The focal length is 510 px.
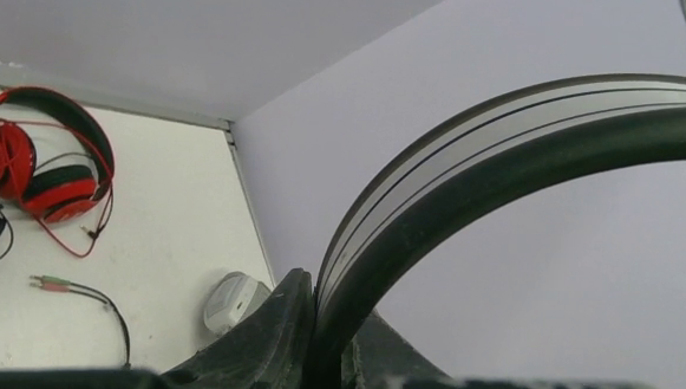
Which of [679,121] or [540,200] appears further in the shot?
[540,200]

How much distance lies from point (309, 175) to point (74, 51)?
1.557 feet

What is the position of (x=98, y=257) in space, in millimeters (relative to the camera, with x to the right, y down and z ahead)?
(-338, 87, 700)

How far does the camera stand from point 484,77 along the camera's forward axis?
884 millimetres

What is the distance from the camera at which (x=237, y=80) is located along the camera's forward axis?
0.944 metres

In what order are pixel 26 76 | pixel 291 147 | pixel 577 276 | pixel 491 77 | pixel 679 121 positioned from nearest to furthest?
pixel 679 121 → pixel 26 76 → pixel 577 276 → pixel 491 77 → pixel 291 147

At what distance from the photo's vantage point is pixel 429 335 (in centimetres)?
91.0

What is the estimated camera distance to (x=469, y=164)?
0.274 feet

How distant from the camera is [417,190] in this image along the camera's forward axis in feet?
0.288

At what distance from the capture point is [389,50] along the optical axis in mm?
966

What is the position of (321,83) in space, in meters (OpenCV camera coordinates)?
(-0.042, -0.219, 1.030)

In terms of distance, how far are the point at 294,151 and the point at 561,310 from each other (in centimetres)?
58.1

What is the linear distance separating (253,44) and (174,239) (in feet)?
1.118

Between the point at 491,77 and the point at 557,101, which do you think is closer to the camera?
the point at 557,101

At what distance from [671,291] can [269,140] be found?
2.522 feet

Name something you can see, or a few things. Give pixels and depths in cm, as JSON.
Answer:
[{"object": "red headphones", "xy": [6, 157], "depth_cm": 56.6}]

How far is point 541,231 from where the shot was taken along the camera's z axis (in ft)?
2.723

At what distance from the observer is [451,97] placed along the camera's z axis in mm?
909
